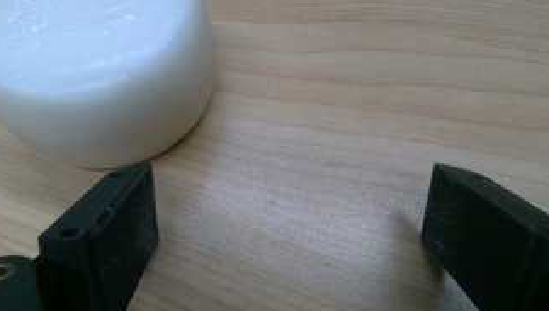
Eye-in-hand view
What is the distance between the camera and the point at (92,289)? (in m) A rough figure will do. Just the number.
0.06
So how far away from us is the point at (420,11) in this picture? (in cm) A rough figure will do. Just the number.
15
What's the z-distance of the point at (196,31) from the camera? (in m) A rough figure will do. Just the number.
0.10
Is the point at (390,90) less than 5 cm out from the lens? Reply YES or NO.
NO
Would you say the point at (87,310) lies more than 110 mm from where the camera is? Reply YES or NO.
NO
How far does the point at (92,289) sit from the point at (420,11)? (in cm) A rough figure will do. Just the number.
15
